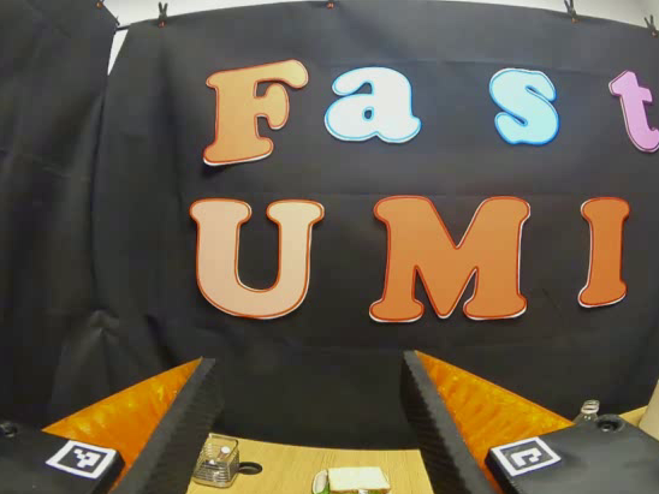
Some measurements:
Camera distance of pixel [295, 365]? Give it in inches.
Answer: 32.2 inches
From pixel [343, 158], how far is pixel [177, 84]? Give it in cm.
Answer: 54.0 centimeters
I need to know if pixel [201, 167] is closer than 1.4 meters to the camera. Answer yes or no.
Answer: Yes
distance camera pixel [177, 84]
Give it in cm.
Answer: 91.9 centimeters
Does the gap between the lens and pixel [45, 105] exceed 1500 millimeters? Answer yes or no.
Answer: No
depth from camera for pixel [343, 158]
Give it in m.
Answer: 0.843 meters
